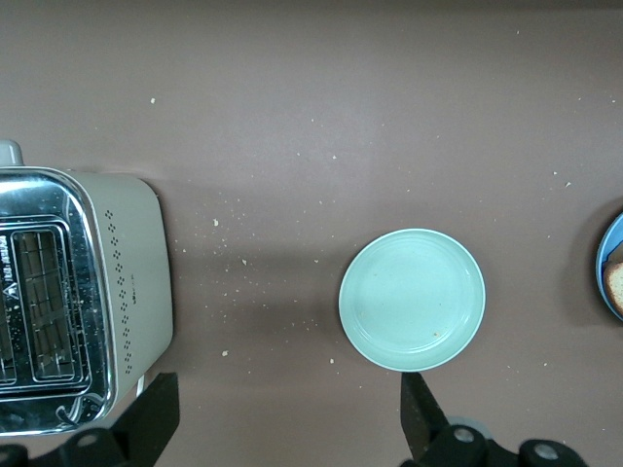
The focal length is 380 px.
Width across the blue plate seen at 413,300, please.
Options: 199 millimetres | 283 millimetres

199 millimetres

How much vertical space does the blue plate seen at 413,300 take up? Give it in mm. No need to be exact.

16 millimetres

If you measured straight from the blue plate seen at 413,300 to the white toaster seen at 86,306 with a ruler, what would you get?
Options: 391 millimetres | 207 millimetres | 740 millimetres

391 millimetres

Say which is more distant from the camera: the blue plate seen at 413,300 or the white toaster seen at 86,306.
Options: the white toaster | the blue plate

the blue plate

